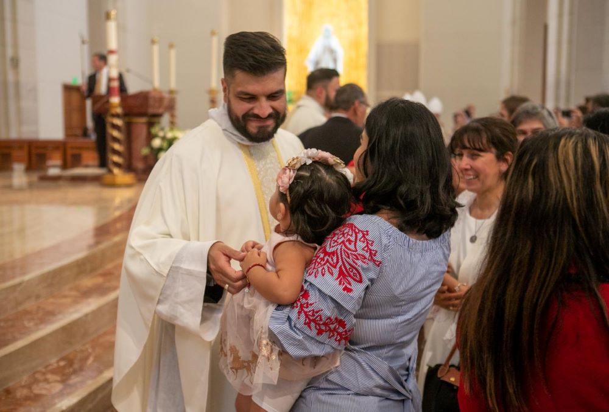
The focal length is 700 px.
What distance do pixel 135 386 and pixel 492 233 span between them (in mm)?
1691

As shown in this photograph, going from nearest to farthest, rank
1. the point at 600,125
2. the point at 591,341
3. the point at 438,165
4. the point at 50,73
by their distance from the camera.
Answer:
the point at 591,341, the point at 438,165, the point at 600,125, the point at 50,73

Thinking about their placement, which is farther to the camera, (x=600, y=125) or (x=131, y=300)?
(x=600, y=125)

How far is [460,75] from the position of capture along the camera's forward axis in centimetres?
1480

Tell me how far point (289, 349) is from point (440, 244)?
54 cm

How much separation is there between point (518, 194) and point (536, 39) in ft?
48.6

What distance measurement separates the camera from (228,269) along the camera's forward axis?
2248mm

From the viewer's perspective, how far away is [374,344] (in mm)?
1961

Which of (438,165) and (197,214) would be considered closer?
(438,165)

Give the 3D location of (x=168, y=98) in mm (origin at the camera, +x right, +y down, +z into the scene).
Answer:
(-2008, -1588, 10320)

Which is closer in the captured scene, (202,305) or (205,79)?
(202,305)

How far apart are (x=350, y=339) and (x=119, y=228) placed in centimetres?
460

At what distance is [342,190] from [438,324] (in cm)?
129

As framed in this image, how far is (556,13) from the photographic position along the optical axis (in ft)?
40.2

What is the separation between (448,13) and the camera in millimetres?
14734

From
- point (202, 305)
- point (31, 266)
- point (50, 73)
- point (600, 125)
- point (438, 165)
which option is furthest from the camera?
point (50, 73)

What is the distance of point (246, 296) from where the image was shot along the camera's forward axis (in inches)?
83.4

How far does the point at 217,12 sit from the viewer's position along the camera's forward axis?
1495 cm

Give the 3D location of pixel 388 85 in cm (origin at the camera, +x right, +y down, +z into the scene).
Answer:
(185, -267, 1541)

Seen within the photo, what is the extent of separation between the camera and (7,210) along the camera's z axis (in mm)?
7328

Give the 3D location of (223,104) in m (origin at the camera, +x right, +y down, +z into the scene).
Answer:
(-0.34, -0.42, 2.90)

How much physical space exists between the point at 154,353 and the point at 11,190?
23.8 feet

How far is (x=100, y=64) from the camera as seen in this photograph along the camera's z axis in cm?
1184
